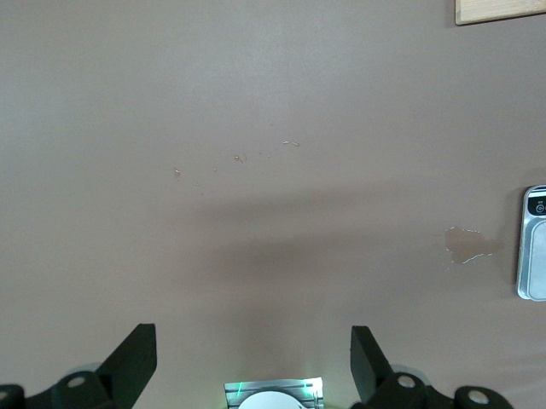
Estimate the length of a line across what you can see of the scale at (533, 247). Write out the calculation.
Physical size ≈ 19.6 cm
Edge pixels: (531, 187), (531, 300)
Apparent size = 300 - 187 = 113 px
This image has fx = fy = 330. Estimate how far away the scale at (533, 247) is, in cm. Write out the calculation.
Depth = focal length × physical size / apparent size = 330 × 19.6 / 113 = 57.2 cm
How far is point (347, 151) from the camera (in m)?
0.533
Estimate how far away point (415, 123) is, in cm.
51.9
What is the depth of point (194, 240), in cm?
57.9
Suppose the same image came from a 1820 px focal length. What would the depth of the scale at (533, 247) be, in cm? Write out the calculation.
Depth = focal length × physical size / apparent size = 1820 × 19.6 / 113 = 315.7 cm
